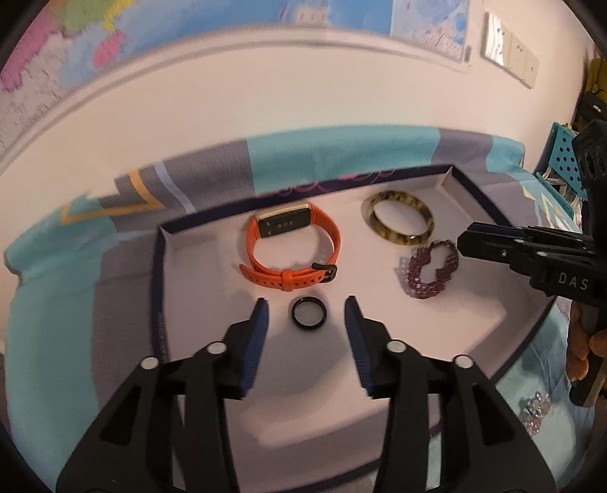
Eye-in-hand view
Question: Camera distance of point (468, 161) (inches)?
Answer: Approximately 12.1 inches

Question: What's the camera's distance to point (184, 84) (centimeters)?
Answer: Approximately 14.9 centimeters

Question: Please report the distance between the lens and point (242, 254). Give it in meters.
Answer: Approximately 0.169 meters

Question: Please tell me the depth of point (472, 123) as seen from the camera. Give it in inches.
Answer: Approximately 10.8 inches

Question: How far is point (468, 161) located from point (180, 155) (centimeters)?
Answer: Approximately 42.0 centimeters

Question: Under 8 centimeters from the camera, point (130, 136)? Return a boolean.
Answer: False

